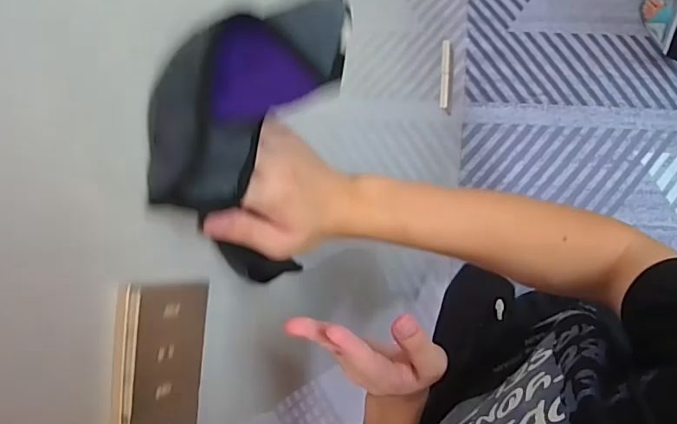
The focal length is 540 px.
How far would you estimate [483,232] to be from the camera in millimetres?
402

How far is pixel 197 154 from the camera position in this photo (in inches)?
11.38

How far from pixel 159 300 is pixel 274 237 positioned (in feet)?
0.33

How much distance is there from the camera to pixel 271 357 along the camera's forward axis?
504 millimetres

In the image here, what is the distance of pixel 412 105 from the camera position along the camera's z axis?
1.69 m

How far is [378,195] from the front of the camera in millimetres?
416

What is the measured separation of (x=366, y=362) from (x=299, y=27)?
0.23 m

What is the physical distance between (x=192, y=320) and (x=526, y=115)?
141.2cm

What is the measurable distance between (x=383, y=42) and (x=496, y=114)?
467 millimetres

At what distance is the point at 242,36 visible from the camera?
297 mm

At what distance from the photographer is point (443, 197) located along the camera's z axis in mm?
409

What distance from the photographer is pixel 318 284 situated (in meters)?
0.57

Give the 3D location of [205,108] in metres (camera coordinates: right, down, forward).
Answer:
(-0.073, -0.056, 0.281)

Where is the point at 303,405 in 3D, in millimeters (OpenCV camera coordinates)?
(-49, 292, 766)

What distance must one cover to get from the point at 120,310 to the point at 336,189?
192 millimetres

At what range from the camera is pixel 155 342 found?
0.31m

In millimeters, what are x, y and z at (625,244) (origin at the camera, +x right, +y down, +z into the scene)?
(222, 30, 371)
